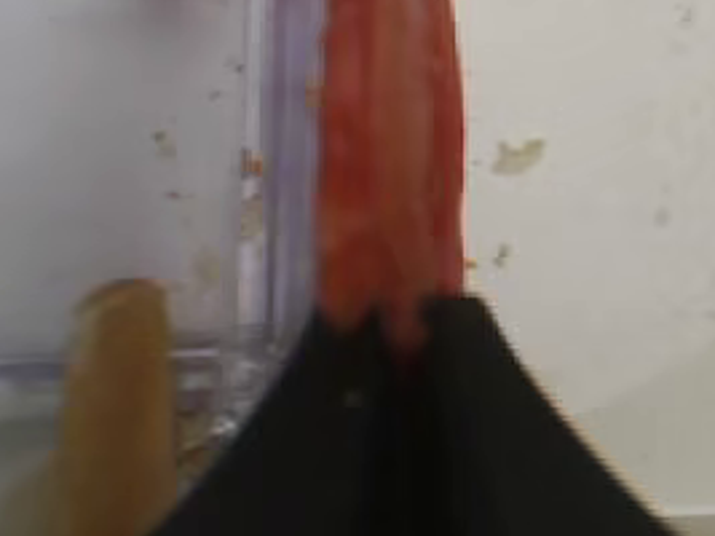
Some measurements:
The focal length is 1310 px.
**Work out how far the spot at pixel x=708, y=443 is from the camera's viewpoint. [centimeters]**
26.2 centimetres, roughly.

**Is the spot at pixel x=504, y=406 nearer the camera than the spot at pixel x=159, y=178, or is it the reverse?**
The spot at pixel x=504, y=406, by the look of it.

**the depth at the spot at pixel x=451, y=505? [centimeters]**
Roughly 8.8 centimetres from the viewpoint.

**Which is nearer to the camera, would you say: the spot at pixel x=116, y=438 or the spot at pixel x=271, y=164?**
The spot at pixel x=116, y=438, it seems.

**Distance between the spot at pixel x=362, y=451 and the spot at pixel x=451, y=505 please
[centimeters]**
My estimate is 0.7 centimetres.

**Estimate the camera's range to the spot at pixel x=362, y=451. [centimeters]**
9.1 centimetres from the camera.

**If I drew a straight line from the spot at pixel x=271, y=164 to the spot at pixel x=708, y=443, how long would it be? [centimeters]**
The distance is about 10.2 centimetres.

